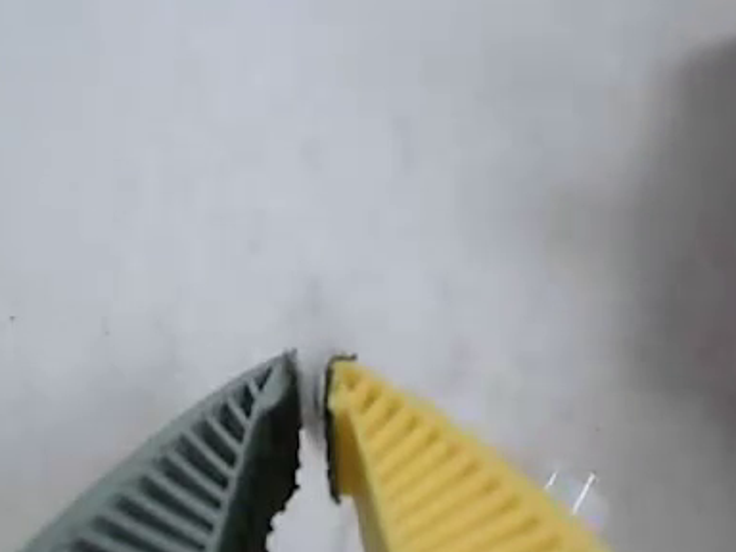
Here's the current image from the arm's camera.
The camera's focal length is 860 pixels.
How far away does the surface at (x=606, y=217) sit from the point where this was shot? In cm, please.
It's roughly 26.9 centimeters from the lens.
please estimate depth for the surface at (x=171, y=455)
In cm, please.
It's 10.8 centimeters away.
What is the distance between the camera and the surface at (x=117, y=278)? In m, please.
The camera is 0.270 meters from the surface at (x=117, y=278).
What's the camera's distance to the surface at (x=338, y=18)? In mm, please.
Around 327 millimeters.
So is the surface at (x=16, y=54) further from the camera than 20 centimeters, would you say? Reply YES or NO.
YES
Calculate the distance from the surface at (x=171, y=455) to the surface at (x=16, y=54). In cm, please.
Close to 27.1 centimeters.
